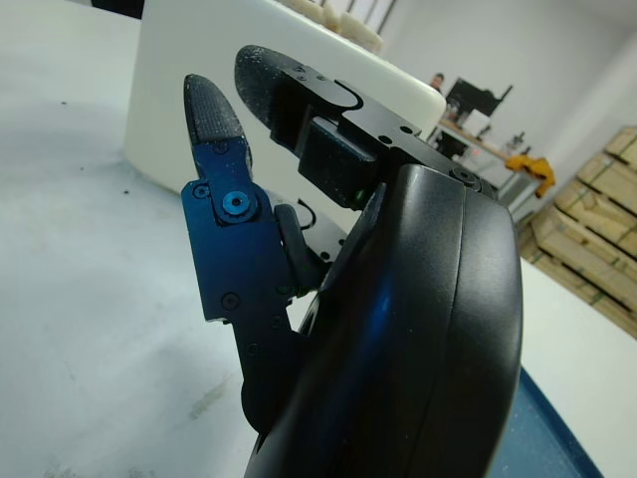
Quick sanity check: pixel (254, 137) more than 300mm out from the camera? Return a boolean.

False

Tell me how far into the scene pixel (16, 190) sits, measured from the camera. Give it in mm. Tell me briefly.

209mm from the camera.

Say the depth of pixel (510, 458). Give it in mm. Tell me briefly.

206mm or so.

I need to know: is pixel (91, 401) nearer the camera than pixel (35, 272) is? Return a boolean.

True

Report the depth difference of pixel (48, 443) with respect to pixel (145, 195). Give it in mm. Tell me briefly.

That's about -142mm.

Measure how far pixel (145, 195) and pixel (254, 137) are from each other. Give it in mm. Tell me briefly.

I'd say 114mm.

